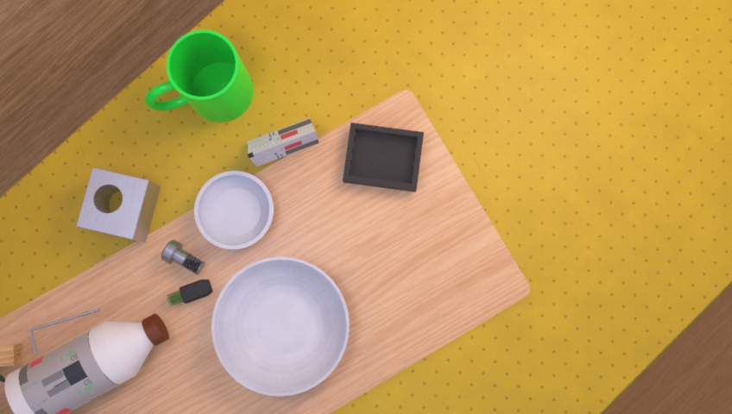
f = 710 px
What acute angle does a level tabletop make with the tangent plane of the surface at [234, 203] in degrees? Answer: 0
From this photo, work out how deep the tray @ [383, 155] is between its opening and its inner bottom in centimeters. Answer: 1.2
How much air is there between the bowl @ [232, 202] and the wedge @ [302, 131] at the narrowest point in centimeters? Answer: 1.2
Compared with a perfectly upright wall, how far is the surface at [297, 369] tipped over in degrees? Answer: 54
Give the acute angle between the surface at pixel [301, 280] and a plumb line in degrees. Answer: 52
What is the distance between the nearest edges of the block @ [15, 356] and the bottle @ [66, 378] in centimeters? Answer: 0.9
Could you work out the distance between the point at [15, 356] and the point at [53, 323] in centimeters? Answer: 4.8
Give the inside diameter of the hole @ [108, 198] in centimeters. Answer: 3.0
